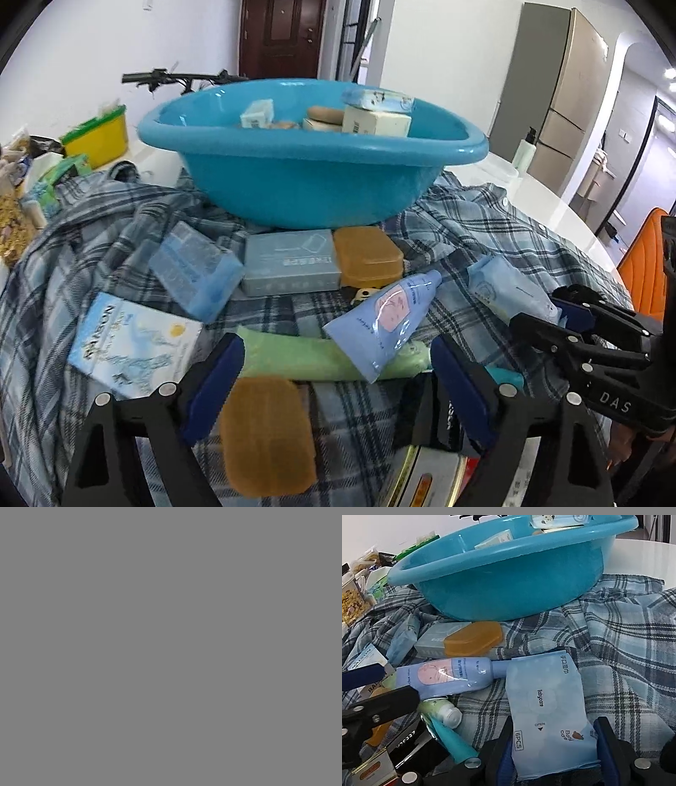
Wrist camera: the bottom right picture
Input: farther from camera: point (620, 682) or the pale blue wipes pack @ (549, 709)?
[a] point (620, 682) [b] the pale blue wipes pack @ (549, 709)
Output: a
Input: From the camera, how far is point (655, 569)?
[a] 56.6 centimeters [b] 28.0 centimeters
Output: b
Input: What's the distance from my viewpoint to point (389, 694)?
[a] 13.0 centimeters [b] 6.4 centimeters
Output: a
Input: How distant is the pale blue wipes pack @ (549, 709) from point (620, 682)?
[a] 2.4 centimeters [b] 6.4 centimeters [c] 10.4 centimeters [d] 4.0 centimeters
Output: b
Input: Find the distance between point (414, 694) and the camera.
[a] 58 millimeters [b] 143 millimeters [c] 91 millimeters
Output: b
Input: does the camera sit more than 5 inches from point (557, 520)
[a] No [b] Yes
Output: b
